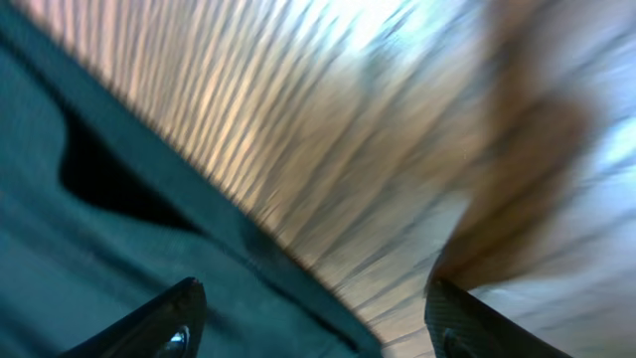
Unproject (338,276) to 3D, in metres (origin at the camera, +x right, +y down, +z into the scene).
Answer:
(0.008, 0.034, 0.109)

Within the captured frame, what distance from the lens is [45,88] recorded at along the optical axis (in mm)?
111

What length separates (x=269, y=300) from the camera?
0.132 m

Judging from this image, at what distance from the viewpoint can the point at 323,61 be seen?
0.071 metres

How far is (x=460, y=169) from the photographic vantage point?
7.3 cm

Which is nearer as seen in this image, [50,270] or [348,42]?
[348,42]

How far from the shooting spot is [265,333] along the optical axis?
14.9 centimetres

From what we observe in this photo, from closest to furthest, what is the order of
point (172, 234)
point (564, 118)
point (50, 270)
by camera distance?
point (564, 118) < point (172, 234) < point (50, 270)

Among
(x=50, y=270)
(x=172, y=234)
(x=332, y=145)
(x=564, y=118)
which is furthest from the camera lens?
(x=50, y=270)

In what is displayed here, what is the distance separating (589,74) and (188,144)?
3.89 inches

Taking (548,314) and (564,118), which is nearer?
(564,118)

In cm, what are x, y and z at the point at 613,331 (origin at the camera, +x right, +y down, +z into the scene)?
(7.6, 3.9, 8.2)

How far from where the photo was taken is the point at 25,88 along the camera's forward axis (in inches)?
4.51

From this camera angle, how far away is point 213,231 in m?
0.121

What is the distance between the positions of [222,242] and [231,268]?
1.5cm

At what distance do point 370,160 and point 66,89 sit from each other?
10.4 cm

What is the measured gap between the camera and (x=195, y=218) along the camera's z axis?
120 millimetres

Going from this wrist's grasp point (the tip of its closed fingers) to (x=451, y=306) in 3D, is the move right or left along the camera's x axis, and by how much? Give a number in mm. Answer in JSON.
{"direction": "right", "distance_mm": 34}

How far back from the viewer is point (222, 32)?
0.076 metres

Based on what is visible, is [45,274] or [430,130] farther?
[45,274]

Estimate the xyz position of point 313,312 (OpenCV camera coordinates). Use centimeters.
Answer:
(-0.1, 5.3, 12.6)

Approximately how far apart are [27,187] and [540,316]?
215 millimetres

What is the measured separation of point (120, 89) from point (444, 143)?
9.4cm

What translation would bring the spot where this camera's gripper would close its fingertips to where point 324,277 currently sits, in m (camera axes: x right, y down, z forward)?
(0.003, 0.000, 0.017)

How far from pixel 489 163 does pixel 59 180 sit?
0.544ft

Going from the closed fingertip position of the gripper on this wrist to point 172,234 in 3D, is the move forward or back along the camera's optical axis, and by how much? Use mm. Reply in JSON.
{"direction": "forward", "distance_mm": 36}

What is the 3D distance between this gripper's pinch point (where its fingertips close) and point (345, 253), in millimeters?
16
